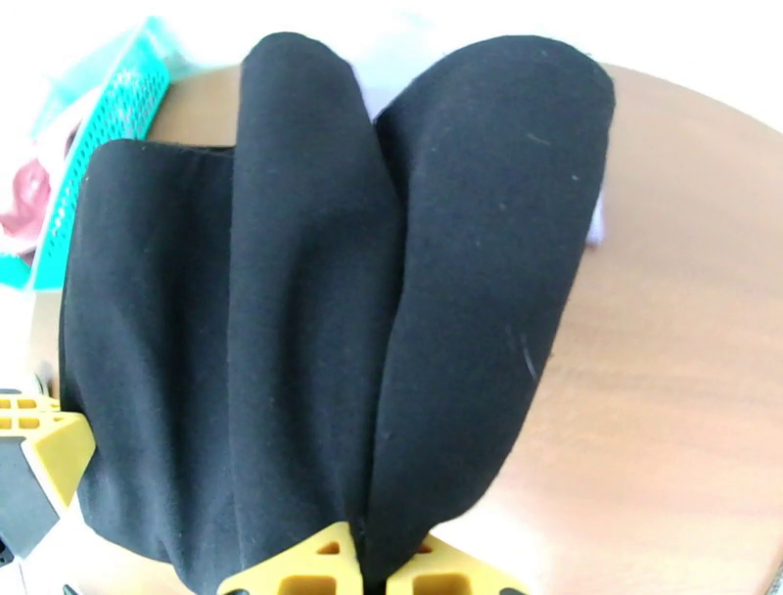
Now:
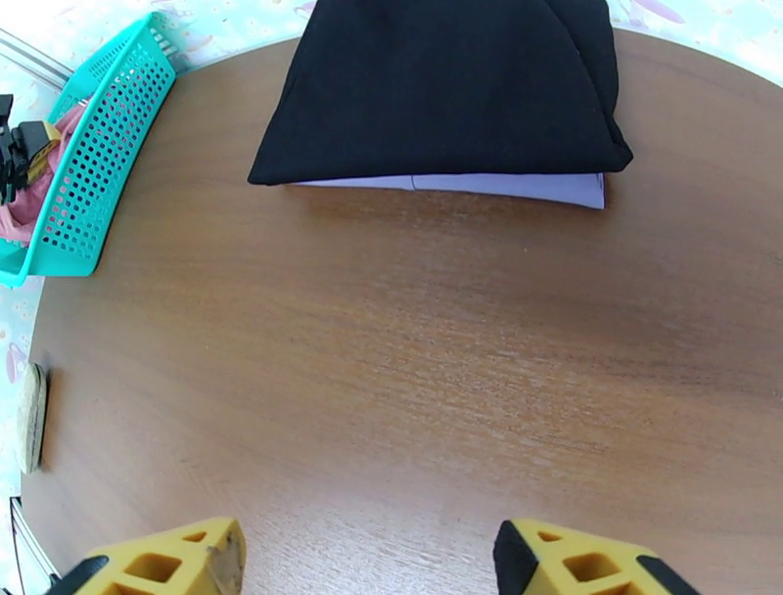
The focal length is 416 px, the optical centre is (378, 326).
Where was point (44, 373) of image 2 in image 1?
[44, 384]
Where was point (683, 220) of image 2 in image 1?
[669, 254]
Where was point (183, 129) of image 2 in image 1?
[185, 138]
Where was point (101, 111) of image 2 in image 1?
[100, 119]
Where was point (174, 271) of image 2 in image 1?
hidden
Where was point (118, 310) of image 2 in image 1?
hidden
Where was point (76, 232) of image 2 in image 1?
hidden
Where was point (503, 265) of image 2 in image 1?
hidden
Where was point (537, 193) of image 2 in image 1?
hidden
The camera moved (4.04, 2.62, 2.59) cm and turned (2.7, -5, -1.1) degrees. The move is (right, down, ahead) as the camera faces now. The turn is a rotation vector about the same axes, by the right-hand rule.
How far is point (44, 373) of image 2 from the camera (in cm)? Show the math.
Match in image 1: (44, 384)
Lens distortion: too large to triangulate
Estimated depth ≈ 38.9 cm
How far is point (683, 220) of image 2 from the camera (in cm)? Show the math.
Match in image 1: (669, 254)
Lens distortion: too large to triangulate
Estimated depth ≈ 18.0 cm
